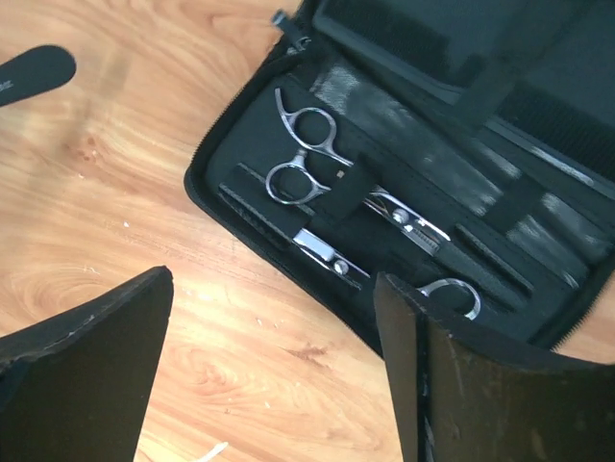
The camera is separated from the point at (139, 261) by 0.26 meters.
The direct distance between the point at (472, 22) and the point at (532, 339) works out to 0.17 meters.
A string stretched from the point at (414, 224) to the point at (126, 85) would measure 0.20 meters.
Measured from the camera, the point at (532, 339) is 0.23 meters away.
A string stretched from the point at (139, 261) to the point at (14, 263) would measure 0.10 meters.
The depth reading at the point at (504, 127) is 0.21 meters.
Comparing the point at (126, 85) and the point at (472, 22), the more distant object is the point at (126, 85).
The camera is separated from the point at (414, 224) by 0.23 meters.
